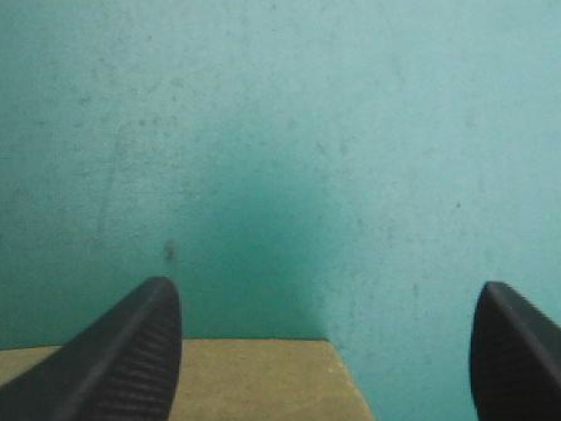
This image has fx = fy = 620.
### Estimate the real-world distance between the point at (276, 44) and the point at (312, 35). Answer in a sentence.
distance from the point at (276, 44) to the point at (312, 35) is roughly 1.7 cm

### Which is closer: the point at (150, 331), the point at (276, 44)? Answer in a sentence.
Looking at the point at (150, 331) and the point at (276, 44), what sits nearer the lens is the point at (150, 331).

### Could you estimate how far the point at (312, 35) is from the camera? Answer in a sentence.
From the viewpoint of this photo, the point at (312, 35) is 27.7 cm away.

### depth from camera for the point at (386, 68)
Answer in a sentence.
The scene depth at the point at (386, 68) is 27.8 cm.

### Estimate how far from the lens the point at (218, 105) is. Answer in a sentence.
The estimated depth of the point at (218, 105) from the camera is 27.8 cm.

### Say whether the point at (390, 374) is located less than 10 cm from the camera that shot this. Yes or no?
no

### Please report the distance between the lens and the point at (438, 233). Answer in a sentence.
The point at (438, 233) lies at roughly 28.4 cm from the camera.

